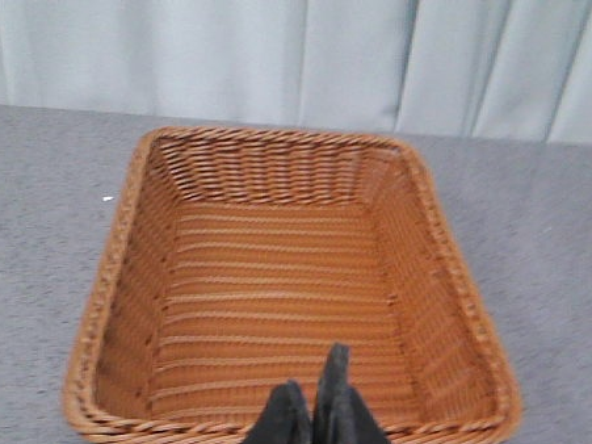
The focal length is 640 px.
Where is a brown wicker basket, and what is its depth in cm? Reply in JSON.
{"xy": [260, 248], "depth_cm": 53.5}
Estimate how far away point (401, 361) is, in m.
0.44
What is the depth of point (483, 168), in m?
0.71
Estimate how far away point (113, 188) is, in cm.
60.8
